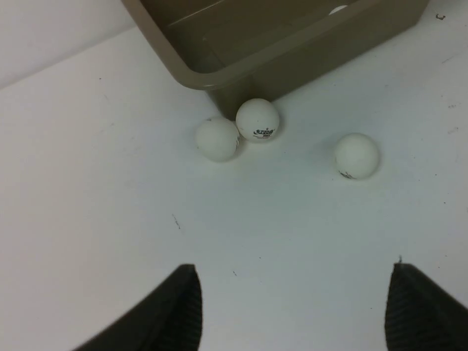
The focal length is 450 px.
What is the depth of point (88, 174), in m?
0.42
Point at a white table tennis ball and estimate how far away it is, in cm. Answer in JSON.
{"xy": [357, 155], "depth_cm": 36.9}
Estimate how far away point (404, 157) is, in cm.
40.4
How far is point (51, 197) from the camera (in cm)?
40.7
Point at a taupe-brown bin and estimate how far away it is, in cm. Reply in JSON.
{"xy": [223, 38], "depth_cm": 50.0}
